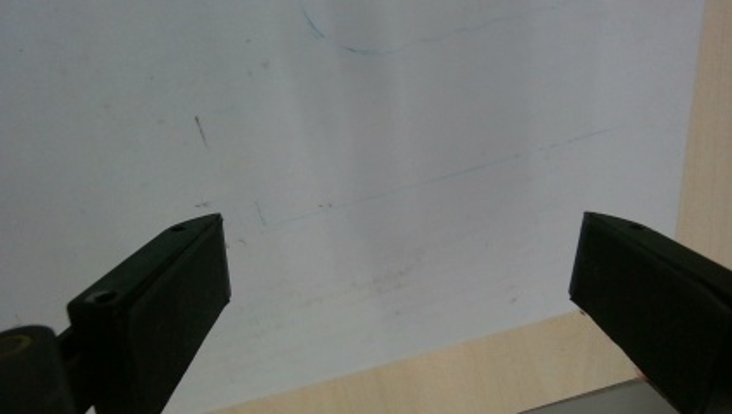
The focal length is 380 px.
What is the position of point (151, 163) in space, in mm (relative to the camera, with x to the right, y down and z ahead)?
(-107, -22, 187)

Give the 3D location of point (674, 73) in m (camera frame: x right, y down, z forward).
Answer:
(0.171, -0.074, 0.207)

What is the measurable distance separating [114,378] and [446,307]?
0.696 ft

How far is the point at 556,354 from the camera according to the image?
0.982 feet

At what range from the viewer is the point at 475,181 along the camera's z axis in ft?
0.705

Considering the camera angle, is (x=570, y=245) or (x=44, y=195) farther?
(x=570, y=245)

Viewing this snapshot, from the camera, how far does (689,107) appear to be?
216 millimetres

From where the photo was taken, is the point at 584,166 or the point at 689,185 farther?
the point at 689,185

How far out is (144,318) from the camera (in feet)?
0.205

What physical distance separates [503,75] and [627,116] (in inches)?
3.24

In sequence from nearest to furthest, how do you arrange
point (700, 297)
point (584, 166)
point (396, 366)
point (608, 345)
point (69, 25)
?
point (700, 297)
point (69, 25)
point (584, 166)
point (396, 366)
point (608, 345)

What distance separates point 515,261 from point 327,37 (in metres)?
0.174

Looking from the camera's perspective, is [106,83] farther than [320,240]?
No

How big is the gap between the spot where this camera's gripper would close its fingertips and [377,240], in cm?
10.9

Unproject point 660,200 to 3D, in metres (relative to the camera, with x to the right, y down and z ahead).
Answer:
(0.189, -0.004, 0.239)

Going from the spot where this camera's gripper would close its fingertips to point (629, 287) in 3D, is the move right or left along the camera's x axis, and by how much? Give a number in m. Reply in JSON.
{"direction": "right", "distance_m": 0.046}

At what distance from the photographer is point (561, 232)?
0.776 ft

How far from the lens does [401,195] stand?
0.695ft

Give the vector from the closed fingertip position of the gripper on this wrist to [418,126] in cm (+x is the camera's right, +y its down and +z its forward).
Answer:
(1.9, -4.9, 8.6)

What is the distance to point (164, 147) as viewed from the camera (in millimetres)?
185

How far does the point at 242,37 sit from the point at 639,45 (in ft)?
0.669

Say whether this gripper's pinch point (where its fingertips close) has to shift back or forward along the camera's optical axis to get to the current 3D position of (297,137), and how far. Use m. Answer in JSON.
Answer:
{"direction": "forward", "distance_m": 0.079}

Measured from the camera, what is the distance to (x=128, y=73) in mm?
170

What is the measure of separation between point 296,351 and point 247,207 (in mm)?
103

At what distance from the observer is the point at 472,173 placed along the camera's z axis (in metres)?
0.212

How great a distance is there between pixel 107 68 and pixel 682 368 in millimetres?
220

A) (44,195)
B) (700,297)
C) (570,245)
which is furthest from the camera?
(570,245)
